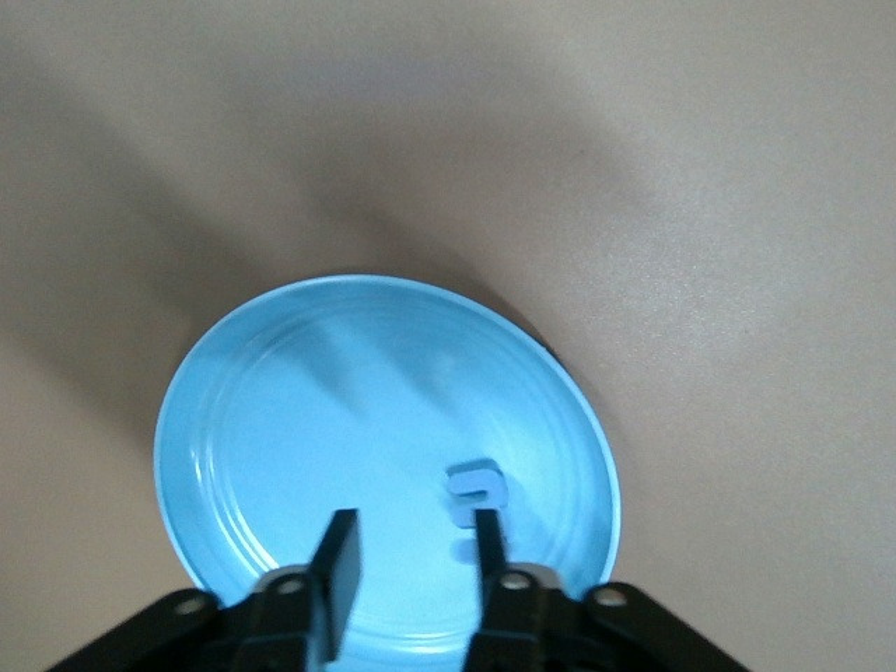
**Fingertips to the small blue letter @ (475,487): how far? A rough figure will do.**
Around 7 centimetres

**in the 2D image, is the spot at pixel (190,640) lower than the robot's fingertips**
Yes

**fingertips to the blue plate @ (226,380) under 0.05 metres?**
No

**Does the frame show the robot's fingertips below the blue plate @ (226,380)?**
Yes

